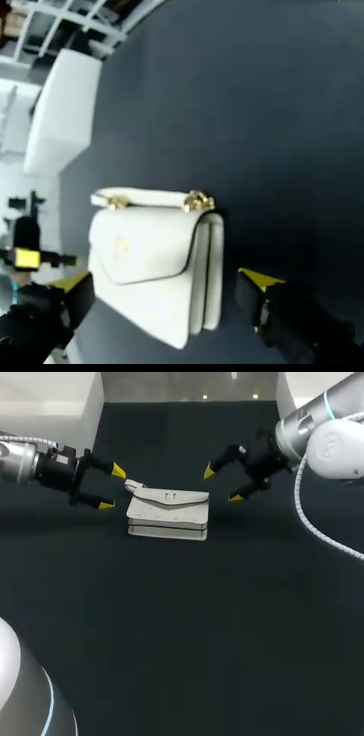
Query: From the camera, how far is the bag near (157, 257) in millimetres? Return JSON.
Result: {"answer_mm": 170}
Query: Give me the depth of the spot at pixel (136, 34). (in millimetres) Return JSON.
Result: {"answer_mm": 400}
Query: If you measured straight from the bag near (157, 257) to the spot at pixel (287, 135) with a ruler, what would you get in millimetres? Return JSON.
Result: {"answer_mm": 166}
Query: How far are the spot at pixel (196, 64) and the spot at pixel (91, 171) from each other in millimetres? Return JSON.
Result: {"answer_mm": 324}
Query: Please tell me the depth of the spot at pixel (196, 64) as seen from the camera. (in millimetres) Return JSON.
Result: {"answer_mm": 252}
